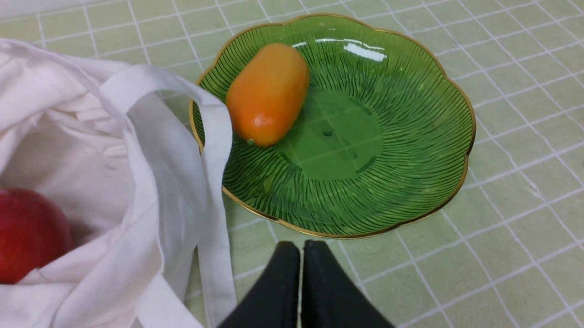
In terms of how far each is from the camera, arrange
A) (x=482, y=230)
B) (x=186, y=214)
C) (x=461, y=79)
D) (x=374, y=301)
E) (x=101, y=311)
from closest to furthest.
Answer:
1. (x=101, y=311)
2. (x=186, y=214)
3. (x=374, y=301)
4. (x=482, y=230)
5. (x=461, y=79)

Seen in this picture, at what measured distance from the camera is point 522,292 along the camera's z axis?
32.3 centimetres

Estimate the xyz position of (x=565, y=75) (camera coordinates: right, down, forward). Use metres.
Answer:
(0.305, -0.105, 0.465)

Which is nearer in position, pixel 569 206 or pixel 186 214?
pixel 186 214

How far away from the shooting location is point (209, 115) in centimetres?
31.2

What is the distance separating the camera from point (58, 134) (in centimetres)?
33.0

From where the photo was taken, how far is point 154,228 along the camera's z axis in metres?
0.244

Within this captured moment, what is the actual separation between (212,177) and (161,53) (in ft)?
0.640

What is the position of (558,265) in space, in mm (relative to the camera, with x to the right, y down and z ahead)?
(215, 79, 337)

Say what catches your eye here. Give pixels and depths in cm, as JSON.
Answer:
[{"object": "rounder red fruit", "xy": [27, 232], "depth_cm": 25.4}, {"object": "plate", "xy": [411, 150], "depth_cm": 38.4}]

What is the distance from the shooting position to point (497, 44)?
1.592ft

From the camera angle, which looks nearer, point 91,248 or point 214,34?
point 91,248

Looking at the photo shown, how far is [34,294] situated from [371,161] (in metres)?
0.272

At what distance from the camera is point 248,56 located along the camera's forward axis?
0.407 meters

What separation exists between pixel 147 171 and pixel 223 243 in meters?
0.093

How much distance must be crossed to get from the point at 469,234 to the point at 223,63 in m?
0.268

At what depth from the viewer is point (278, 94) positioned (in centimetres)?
34.4

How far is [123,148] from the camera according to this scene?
35.5 centimetres
